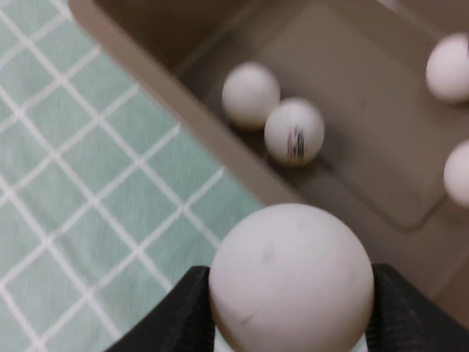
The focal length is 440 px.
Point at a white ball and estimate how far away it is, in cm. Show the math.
Pixel: (292, 275)
Endpoints: (209, 277), (373, 277)
Span in pixels = 373 - 209 = 164 px
Real span ≈ 3.8 cm
Depth = focal length × real span / span in pixels = 440 × 3.8 / 164 = 10.2 cm
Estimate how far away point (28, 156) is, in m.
0.303
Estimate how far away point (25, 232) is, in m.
0.287
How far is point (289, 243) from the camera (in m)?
0.102
